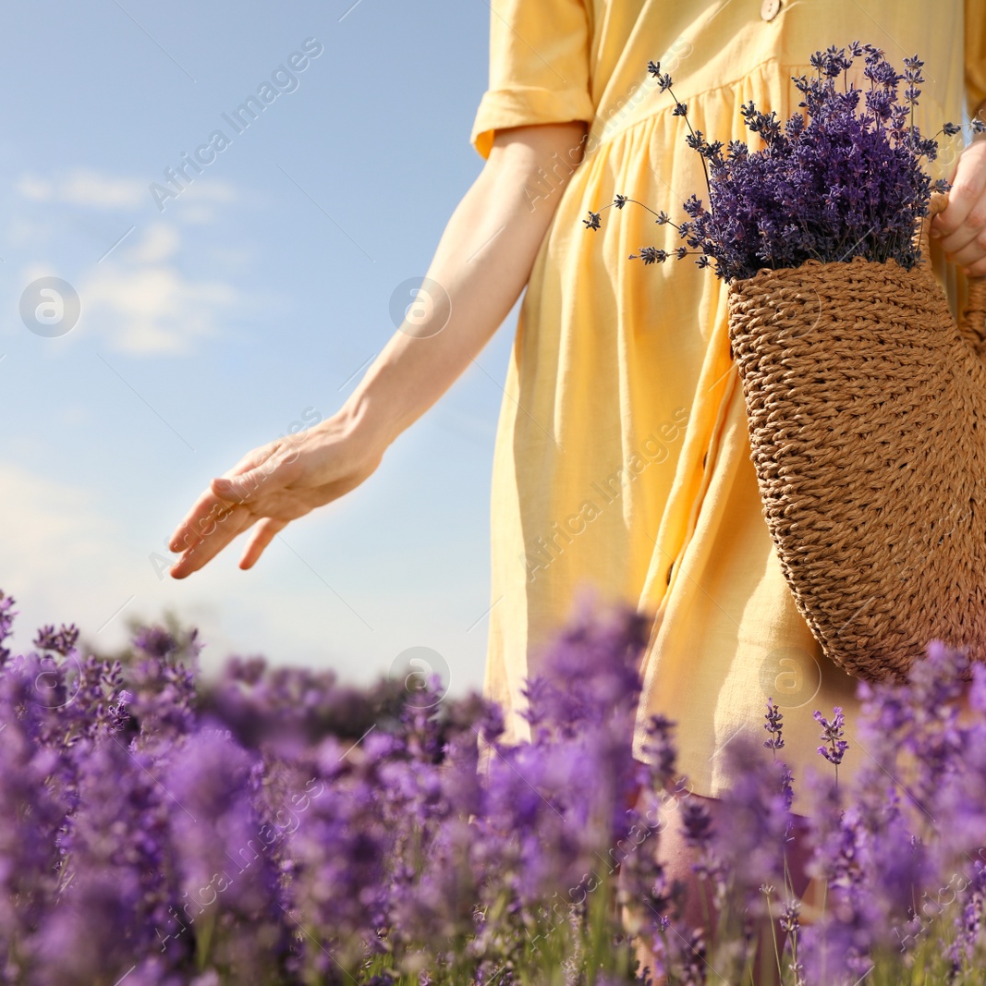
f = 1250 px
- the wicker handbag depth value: 81.5 cm.
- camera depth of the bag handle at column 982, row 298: 96.4 cm.
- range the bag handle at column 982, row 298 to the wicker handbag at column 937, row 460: 21.0 cm.
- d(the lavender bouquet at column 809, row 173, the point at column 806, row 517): 21.8 cm.
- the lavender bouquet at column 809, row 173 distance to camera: 78.9 cm.
